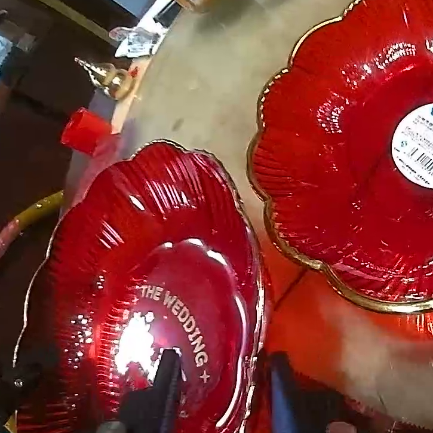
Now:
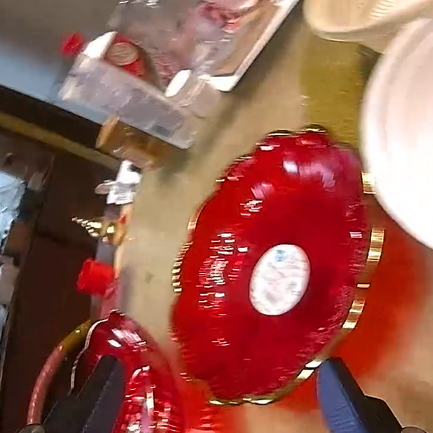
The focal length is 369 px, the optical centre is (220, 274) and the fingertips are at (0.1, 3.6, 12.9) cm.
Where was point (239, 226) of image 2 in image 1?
[380, 64]
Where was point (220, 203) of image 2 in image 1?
[350, 32]
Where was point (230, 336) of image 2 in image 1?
[356, 204]
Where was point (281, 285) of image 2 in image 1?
out of view
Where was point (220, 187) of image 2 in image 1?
[352, 14]
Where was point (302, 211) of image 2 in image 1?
out of view
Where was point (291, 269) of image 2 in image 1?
out of view
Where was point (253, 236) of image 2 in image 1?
[401, 80]
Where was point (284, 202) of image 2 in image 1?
out of view
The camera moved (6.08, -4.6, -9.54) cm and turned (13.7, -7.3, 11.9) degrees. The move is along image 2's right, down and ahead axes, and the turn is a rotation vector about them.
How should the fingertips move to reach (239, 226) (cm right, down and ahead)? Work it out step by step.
Match in image 1: (380, 64)
Lens distortion: too large to triangulate
Depth ≈ 24.7 cm
Right of the camera = (x - centre x) · depth / focal length = (239 - 220) · 24.7 / 369 = 1.3 cm
Down from the camera = (y - centre y) · depth / focal length = (226 - 274) · 24.7 / 369 = -3.2 cm
Offset = (right, down, depth) - fingertips = (1.3, -3.2, 24.7) - (0.1, 3.6, 12.9) = (1.2, -6.8, 11.8) cm
Between the fingers? no
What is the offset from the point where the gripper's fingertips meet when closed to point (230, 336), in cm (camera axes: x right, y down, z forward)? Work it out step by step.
Match in image 1: (356, 204)
Lens distortion: noticeable, but triangulation still works here
Corrected for the turn = (356, 204) rotated by (-13.7, 7.3, -11.9) degrees = (399, 259)
Shift in x = 399 - 230 = 169 px
Pixels from centre = 399 - 220 = 179 px
Depth = (focal length · move right - pixels from centre · move ahead) / shift = (369 · 6.08 - 179 · (-9.54)) / 169 = (2243.52 - (-1707.66)) / 169 = 3951.18 / 169 = 23.4 cm
Right of the camera = (x - centre x) · depth / focal length = (230 - 220) · 23.4 / 369 = 0.6 cm
Down from the camera = (y - centre y) · depth / focal length = (336 - 274) · 23.4 / 369 = 3.9 cm
Offset = (right, down, depth) - fingertips = (0.6, 3.9, 23.4) - (0.1, 3.6, 12.9) = (0.5, 0.3, 10.5) cm
Between the fingers? no
